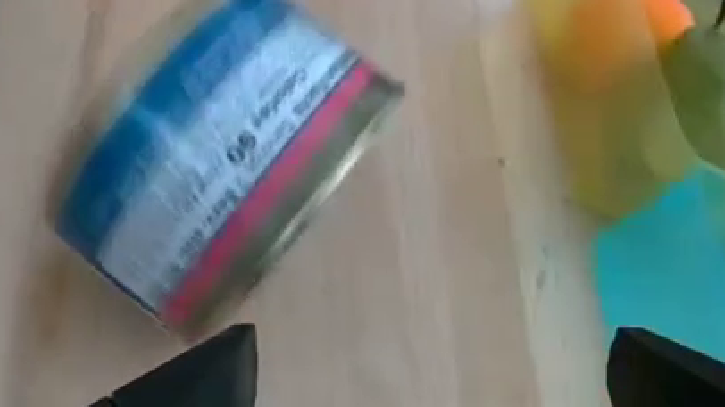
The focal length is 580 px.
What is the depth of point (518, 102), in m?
0.324
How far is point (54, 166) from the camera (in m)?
0.162
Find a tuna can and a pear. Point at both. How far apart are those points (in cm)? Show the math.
Tuna can: pixel (224, 131), depth ≈ 11.6 cm
Pear: pixel (720, 102), depth ≈ 27.7 cm
Gap in the image plane ≈ 20.3 cm
Depth gap = 27.7 − 11.6 = 16.1 cm
Total distance = √(gap in the image plane² + depth gap²) = √(20.3² + 16.1²) = 25.9 cm
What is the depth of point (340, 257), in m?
0.211
